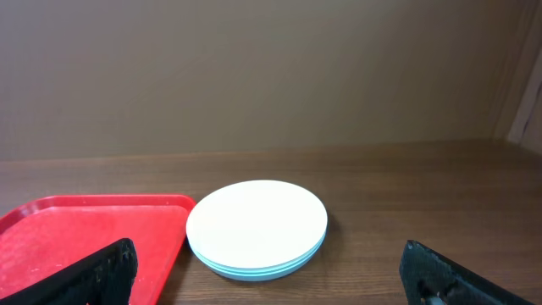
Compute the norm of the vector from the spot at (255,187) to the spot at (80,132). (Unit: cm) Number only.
46.0
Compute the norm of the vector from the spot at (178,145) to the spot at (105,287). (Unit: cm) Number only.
57.6
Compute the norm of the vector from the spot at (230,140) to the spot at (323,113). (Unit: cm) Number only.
21.2
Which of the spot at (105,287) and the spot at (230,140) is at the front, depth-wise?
spot at (105,287)
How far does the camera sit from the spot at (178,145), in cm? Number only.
62.9
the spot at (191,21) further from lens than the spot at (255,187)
yes
